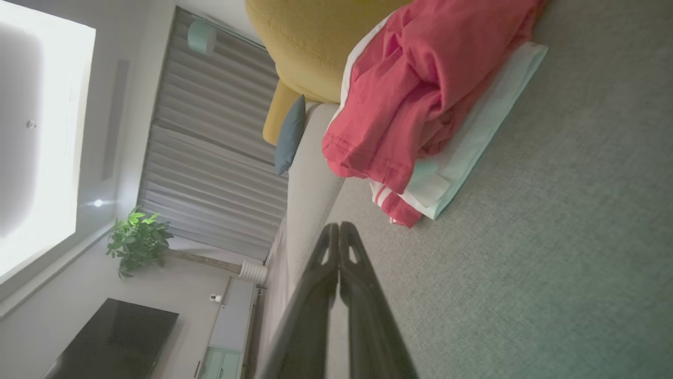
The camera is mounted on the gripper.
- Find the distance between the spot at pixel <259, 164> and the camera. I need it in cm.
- That's 387 cm.
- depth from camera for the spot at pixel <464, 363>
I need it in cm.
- About 15 cm from the camera.
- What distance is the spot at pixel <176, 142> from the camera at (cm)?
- The spot at pixel <176, 142> sits about 359 cm away.
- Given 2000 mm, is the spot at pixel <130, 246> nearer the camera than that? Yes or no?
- No.
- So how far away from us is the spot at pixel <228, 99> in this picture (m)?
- I'd estimate 3.49 m.
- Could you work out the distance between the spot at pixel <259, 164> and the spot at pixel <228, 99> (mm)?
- Approximately 954 mm.
